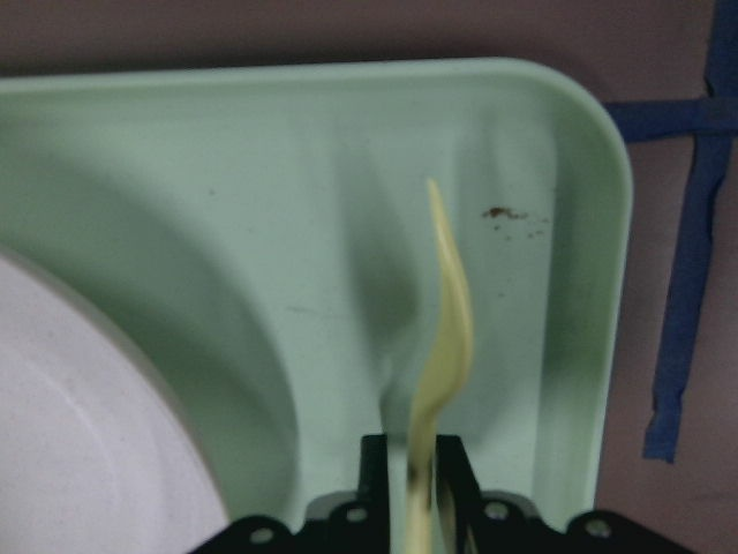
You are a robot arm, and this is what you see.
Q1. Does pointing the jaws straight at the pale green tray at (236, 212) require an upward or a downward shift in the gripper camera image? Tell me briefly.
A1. Up, in its own frame.

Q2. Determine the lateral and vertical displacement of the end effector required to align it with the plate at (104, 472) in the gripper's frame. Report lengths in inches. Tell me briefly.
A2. 3.7 in to the left and 0.1 in down, roughly.

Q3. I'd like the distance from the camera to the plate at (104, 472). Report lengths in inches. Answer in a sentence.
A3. It's about 6.4 in away.

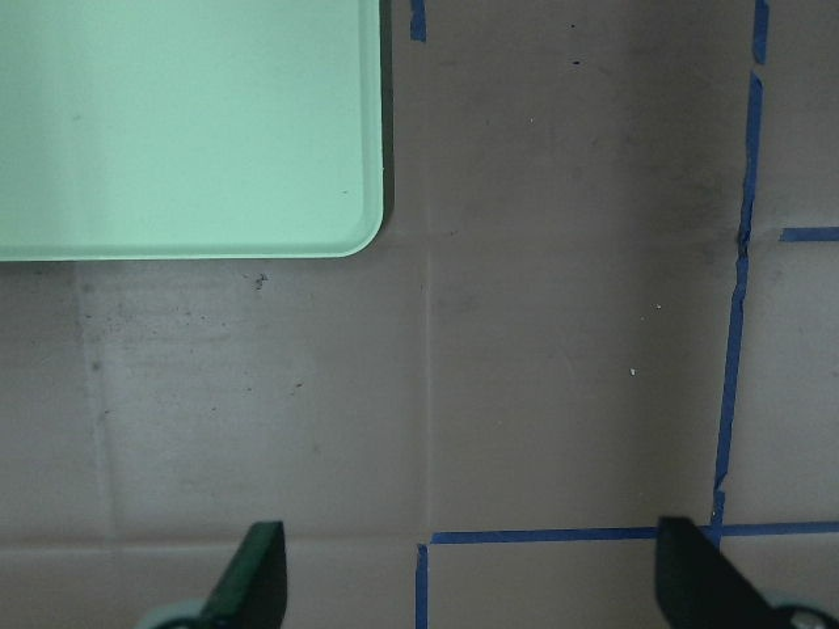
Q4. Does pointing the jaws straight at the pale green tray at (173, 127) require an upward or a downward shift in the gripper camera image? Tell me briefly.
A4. Up, in its own frame.

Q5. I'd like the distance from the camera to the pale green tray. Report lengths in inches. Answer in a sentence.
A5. It's about 16.2 in away.

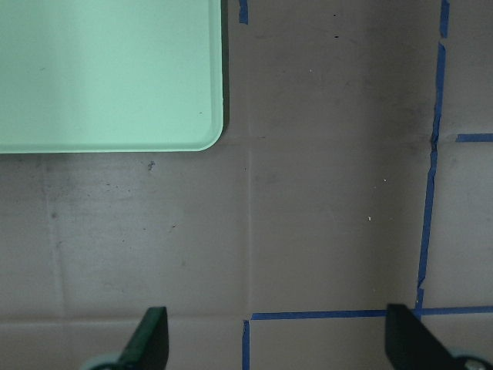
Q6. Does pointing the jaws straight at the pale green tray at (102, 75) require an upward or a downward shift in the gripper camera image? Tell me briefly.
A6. Up, in its own frame.

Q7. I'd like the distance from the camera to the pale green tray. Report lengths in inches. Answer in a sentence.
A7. It's about 16.2 in away.

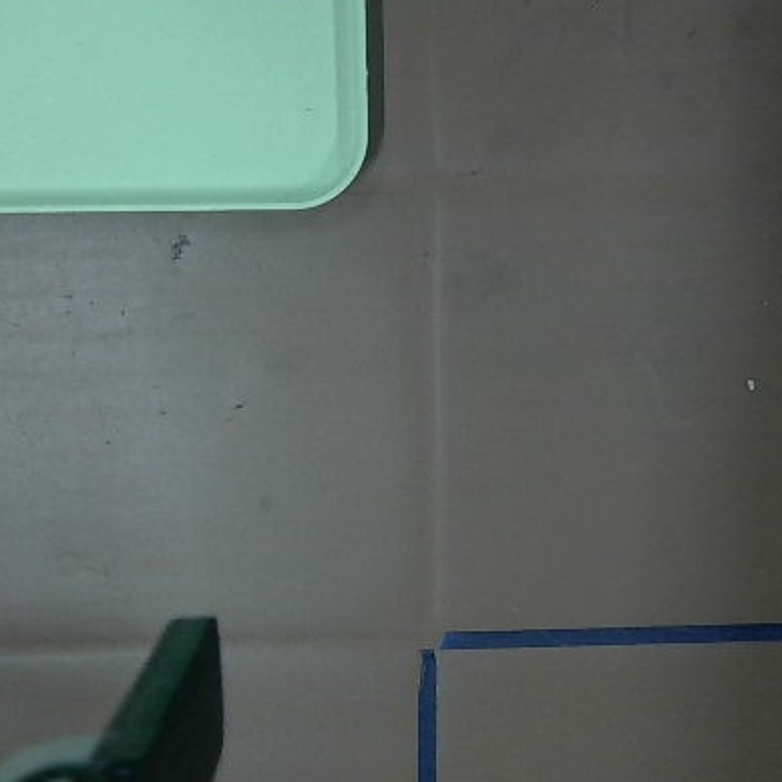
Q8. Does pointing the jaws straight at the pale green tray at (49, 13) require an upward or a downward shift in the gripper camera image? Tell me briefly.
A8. Up, in its own frame.

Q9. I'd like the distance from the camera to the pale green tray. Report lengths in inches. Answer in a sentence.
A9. It's about 16.2 in away.

